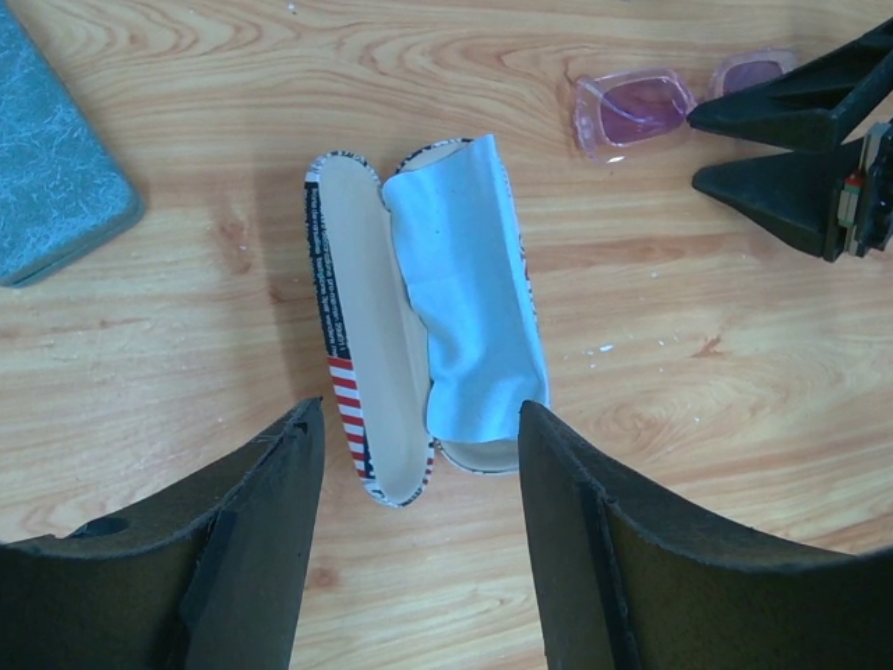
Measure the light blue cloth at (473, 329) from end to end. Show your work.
Actual size ≈ 13.5 cm
Edge pixels: (442, 161), (494, 439)
Size in pixels = √((494 − 442)² + (439 − 161)²) = 283 px
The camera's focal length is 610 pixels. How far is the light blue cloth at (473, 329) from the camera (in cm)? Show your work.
Distance from the camera = focal length × actual size / size in pixels = 610 × 13.5 / 283 = 29.1 cm
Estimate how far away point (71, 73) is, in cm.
26.2
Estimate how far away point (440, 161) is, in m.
0.282
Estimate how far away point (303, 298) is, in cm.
29.4
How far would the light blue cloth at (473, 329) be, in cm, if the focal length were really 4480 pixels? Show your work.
Distance from the camera = focal length × actual size / size in pixels = 4480 × 13.5 / 283 = 213.7 cm
